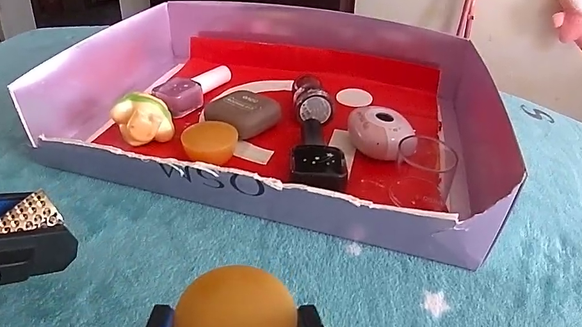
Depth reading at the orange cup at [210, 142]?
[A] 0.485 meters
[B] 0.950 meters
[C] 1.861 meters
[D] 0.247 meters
D
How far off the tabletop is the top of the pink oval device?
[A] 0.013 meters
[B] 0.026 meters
B
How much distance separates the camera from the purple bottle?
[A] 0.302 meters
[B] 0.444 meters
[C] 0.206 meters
A
